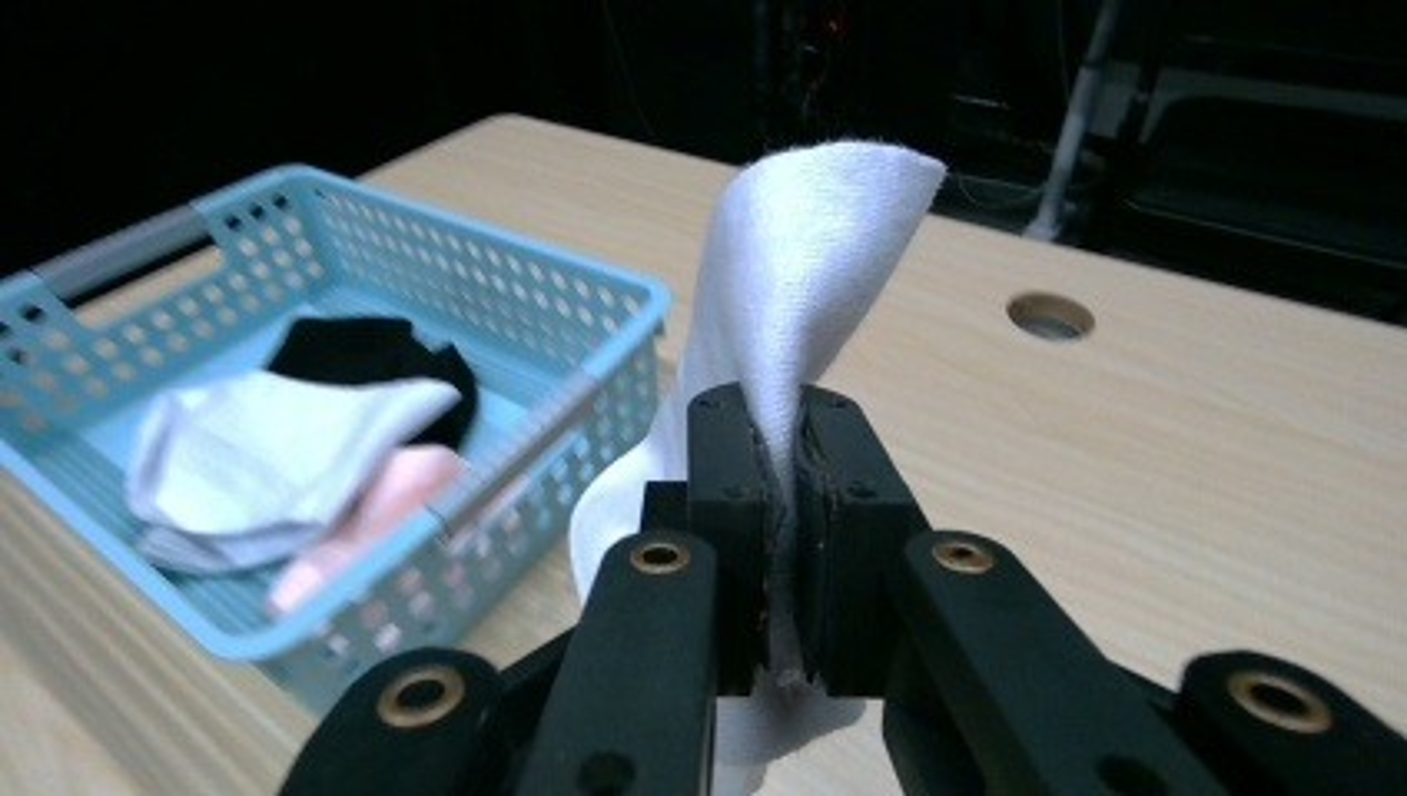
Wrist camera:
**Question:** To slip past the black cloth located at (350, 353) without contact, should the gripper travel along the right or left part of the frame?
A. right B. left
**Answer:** A. right

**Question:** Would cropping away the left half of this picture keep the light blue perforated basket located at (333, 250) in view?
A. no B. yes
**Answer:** A. no

